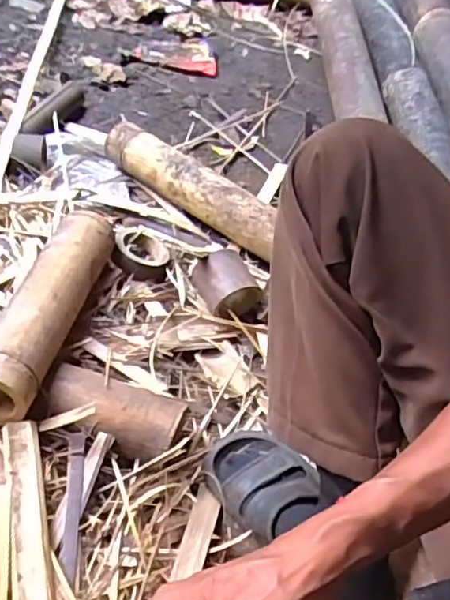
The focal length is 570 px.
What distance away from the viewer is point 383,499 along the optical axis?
1.075 ft

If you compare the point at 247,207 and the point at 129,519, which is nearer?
the point at 129,519

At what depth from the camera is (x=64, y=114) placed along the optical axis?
109.8 centimetres

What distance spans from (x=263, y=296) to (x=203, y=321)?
0.317 ft

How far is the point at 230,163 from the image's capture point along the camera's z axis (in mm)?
1092

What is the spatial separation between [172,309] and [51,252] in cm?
18.8

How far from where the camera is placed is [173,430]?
0.64 m

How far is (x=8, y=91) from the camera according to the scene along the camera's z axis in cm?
115.7

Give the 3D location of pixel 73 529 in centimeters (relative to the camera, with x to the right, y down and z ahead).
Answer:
(-15.4, 23.3, 56.3)

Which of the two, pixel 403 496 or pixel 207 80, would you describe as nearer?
pixel 403 496

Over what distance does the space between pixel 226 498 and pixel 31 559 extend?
8.78 inches

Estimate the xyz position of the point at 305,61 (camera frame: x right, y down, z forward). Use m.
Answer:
(0.188, -0.554, 1.391)

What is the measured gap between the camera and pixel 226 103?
4.093 ft

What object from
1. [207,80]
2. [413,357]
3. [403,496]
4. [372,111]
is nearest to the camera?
[403,496]

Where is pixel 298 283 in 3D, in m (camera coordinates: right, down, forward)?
(0.064, -0.014, 0.499)

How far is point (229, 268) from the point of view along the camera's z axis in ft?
2.60

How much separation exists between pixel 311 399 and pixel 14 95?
0.94 meters

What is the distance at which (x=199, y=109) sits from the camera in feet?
3.92

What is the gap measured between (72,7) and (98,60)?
0.892 feet

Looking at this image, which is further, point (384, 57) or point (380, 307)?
point (384, 57)

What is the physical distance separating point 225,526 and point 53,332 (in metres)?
0.30

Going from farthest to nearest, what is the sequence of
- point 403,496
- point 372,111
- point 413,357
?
point 372,111, point 413,357, point 403,496

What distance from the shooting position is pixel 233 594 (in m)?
0.29
